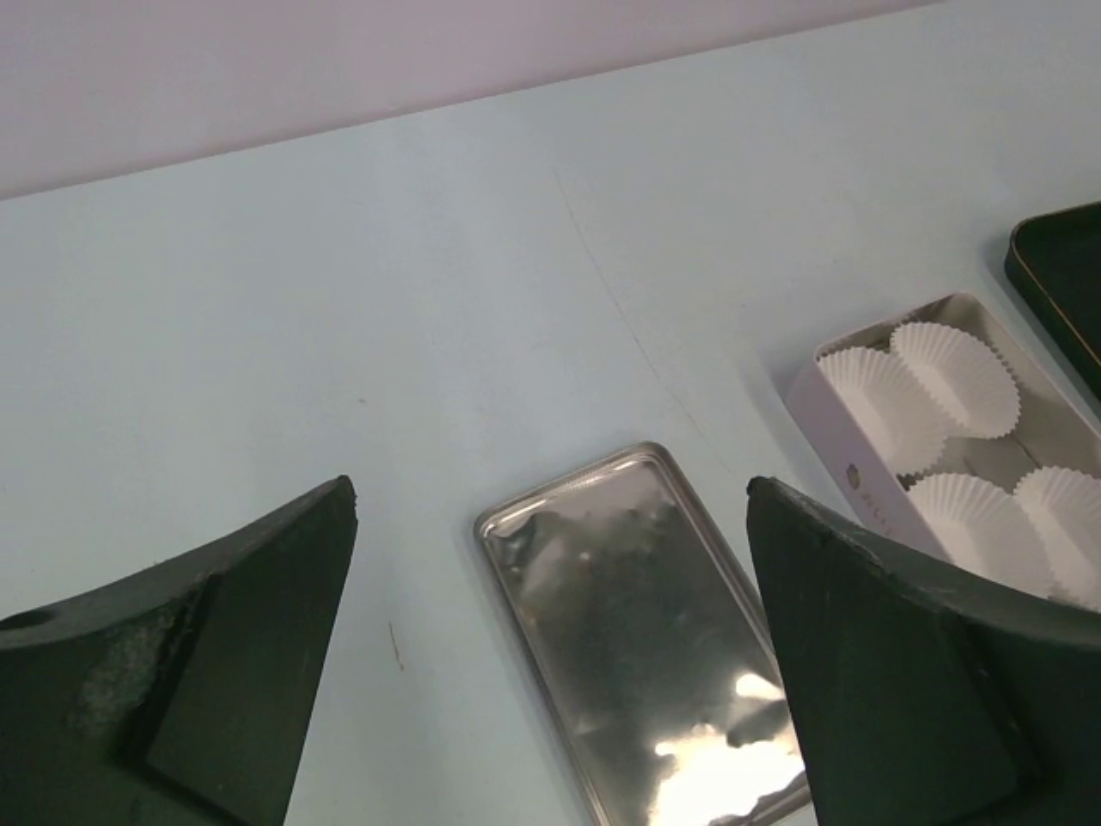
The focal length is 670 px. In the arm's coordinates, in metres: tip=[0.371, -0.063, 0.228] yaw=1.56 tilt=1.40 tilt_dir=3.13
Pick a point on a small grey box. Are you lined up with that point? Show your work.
Small grey box: at (833, 449)
Where the gripper would land if it went straight down: (556, 666)
Error right in the picture ~ 0.158 m
Error up in the picture ~ 0.113 m
Picture right, in the arm's axes = (cos(yaw), sin(yaw)) = (cos(1.56), sin(1.56)) = (0.011, 1.000)
Picture up, in the arm's axes = (-sin(yaw), cos(yaw)) = (-1.000, 0.011)
Move = error right * picture right + error up * picture up = 0.158 * (0.011, 1.000) + 0.113 * (-1.000, 0.011) = (-0.111, 0.159) m
Target = tip + move = (0.371, -0.063) + (-0.111, 0.159) = (0.260, 0.096) m
Length of the move = sqrt((-0.111)**2 + 0.159**2) = 0.194 m
Lined up (within 0.02 m)? 0.194 >= 0.02, so no
